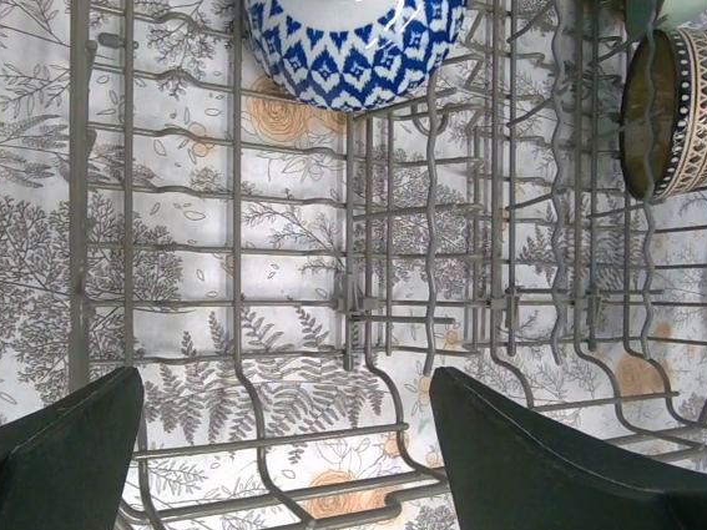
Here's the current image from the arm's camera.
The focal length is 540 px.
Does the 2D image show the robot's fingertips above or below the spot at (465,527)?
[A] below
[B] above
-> [B]
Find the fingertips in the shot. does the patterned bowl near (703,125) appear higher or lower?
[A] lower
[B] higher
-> [B]
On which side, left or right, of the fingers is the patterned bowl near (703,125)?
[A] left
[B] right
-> [B]
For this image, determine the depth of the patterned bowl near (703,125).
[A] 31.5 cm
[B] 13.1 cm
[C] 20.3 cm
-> [A]
